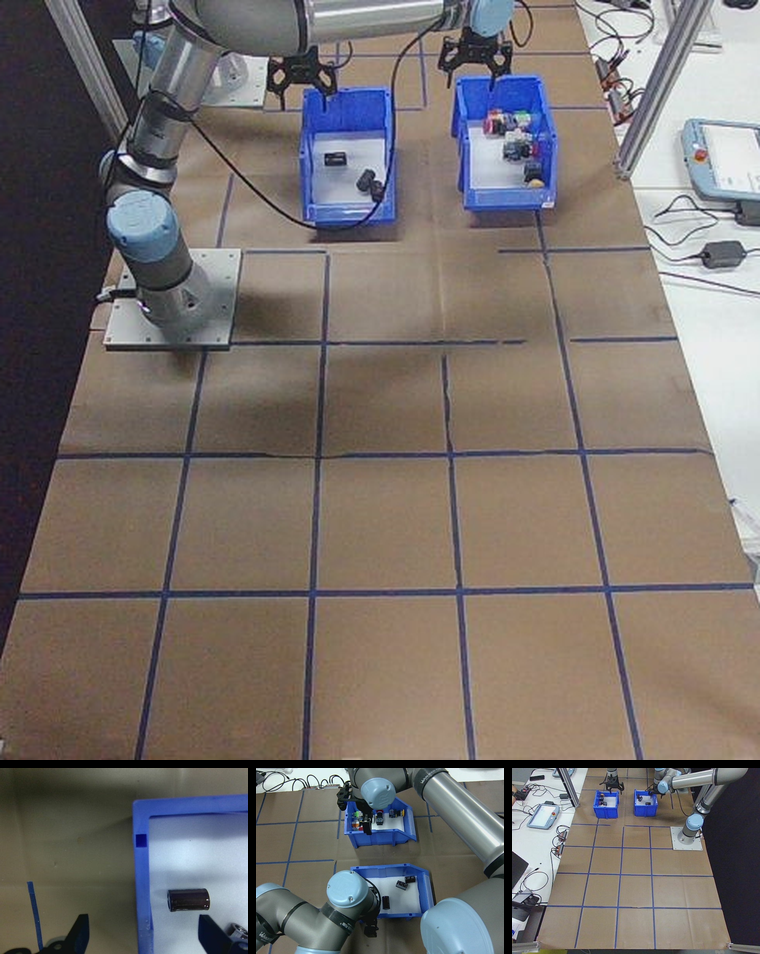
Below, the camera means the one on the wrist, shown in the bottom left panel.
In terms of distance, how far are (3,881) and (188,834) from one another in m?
0.308

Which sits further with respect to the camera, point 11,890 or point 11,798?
point 11,890

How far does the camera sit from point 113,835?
271 mm

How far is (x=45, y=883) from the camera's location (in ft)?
0.988

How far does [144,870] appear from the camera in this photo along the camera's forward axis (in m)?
0.139

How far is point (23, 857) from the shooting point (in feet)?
0.954

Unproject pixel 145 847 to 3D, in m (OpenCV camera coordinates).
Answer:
(0.015, -0.010, 0.133)

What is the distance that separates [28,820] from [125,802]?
0.150 meters

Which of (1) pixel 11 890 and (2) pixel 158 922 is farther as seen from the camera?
(1) pixel 11 890

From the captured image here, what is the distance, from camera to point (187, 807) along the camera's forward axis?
124 mm

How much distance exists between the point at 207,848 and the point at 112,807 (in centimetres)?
14.5

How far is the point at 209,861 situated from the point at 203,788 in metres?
0.100

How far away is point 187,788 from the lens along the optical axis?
9.76 inches

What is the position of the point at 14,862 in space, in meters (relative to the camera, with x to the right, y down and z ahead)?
(-0.183, 0.003, 0.294)

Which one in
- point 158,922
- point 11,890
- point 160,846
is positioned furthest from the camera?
point 11,890

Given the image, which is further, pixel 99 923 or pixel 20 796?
pixel 99 923

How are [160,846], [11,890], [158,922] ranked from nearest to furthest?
[160,846], [158,922], [11,890]

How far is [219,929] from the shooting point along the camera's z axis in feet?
0.380

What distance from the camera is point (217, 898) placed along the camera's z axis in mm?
263

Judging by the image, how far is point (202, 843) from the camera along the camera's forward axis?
0.803ft

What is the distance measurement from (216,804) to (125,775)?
16.1 centimetres

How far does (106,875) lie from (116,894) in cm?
3.8

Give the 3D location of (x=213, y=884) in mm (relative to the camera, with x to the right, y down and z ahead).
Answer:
(125, 33, 258)
